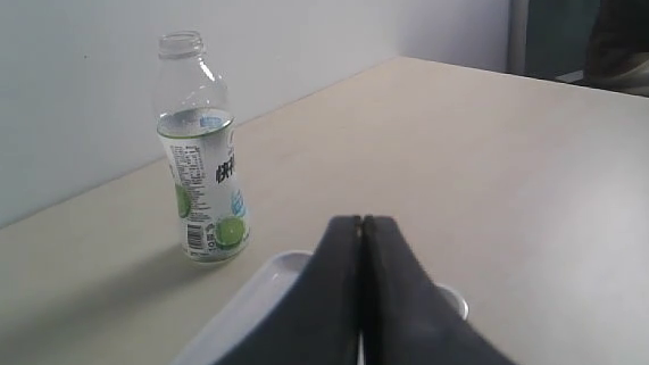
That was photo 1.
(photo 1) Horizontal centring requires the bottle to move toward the right.
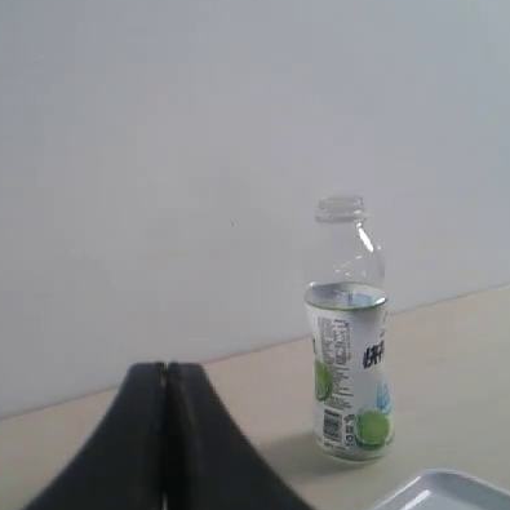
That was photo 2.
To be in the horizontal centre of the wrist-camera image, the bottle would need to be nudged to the left.
